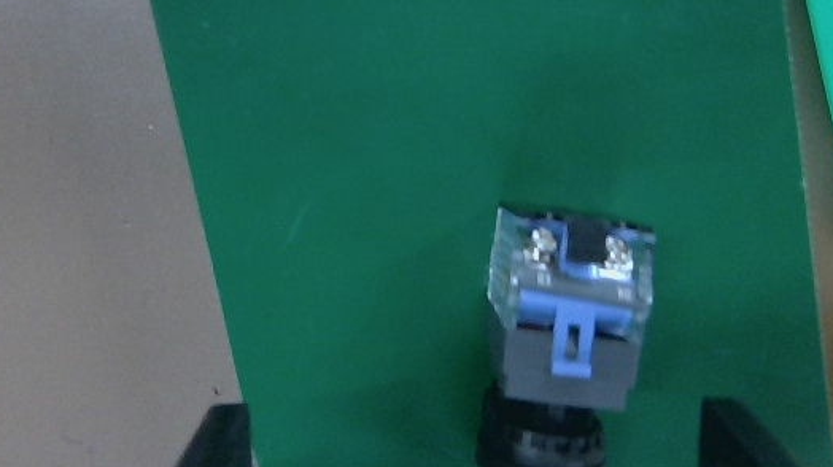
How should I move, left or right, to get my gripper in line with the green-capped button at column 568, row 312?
Should be right.

